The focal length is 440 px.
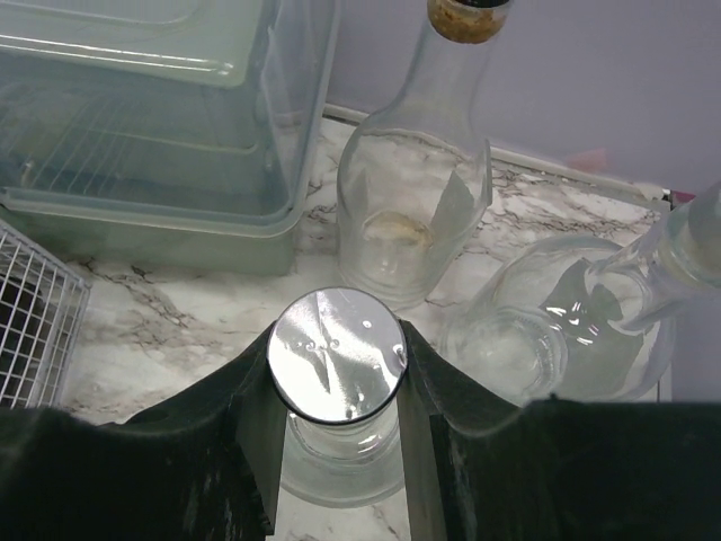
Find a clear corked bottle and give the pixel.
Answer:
(416,203)

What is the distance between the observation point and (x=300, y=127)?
0.265 meters

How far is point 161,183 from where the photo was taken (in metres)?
0.253

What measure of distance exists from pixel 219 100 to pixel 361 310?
0.454 feet

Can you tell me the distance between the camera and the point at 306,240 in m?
0.378

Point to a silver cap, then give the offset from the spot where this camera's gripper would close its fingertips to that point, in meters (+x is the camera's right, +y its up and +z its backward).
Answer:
(336,353), offset (-0.001, 0.000, 0.041)

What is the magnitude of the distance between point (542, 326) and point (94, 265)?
0.338 metres

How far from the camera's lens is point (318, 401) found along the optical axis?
0.341ft

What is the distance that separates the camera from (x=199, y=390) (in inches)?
3.50

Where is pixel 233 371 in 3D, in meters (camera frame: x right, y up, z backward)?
(-0.029, -0.022, -0.100)

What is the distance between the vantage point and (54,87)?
0.644ft

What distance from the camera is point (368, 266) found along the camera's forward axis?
310 mm

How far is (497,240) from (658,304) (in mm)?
231

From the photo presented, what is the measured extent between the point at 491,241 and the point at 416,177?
0.187 meters

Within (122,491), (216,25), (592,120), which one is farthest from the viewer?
(592,120)

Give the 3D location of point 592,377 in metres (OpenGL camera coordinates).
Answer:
(0.111, -0.050, -0.213)

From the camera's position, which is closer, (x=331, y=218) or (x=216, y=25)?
(x=216, y=25)

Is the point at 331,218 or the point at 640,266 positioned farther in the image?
the point at 331,218

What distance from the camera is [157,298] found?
1.146 ft
